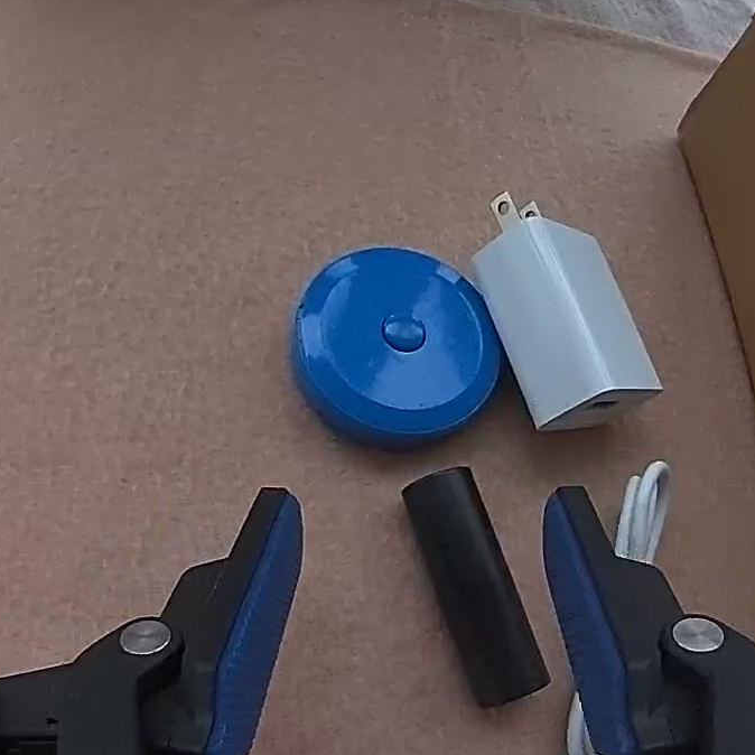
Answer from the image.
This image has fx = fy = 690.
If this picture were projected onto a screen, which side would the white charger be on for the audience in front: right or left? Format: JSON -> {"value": "right"}
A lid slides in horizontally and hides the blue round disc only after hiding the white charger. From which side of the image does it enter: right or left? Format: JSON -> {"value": "right"}
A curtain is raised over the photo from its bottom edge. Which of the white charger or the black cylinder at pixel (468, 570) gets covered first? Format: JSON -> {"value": "the black cylinder"}
